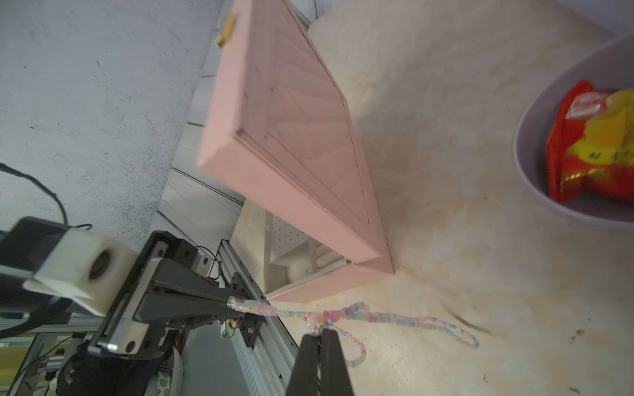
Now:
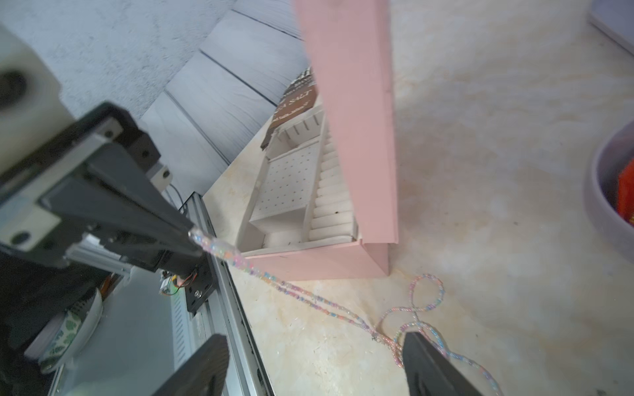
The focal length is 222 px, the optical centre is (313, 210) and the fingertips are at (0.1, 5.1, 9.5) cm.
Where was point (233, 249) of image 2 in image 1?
[262, 302]
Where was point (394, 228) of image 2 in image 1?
[372, 249]
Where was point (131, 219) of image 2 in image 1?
[191, 308]
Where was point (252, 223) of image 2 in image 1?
[272, 263]
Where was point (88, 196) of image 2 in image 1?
[160, 303]
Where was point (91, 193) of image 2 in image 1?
[162, 300]
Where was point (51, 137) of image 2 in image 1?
[128, 273]
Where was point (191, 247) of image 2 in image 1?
[234, 312]
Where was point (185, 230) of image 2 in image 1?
[226, 301]
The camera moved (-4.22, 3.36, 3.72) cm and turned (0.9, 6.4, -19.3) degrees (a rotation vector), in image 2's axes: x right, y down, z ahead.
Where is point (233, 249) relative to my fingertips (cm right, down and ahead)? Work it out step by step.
Match in image 1: (262, 302)
Lens distortion: small, but non-square pixels can throw off triangulation
Estimated depth: about 14.7 cm
Right of the camera: about -5.3 cm
Down from the camera: about 2.4 cm
Offset = (right, down, depth) - fingertips = (-5.3, 2.4, 14.7) - (0.1, 5.1, 9.5) = (-5.4, -2.7, 5.2) cm
Between the fingers? no
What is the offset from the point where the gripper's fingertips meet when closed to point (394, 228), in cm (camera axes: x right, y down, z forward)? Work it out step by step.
Match in image 1: (372, 249)
Lens distortion: small
Without the rotation = (372, 249) rotated by (-0.9, -6.4, 19.3) degrees = (330, 265)
Disparity in x = 330 - 394 = -64 px
Pixels from centre = 330 - 313 = 17 px
Depth = (focal length * move right - pixels from centre * move ahead) / disparity = (222 * (-4.22) - 17 * 3.72) / (-64) = (-936.84 - 63.24) / (-64) = -1000.08 / (-64) = 15.6 cm
Right of the camera: about 5.6 cm
Down from the camera: about 1.1 cm
Offset = (right, down, depth) - fingertips = (5.6, 1.1, 15.6) - (0.1, 5.1, 9.5) = (5.5, -4.0, 6.1) cm
Between the fingers? no
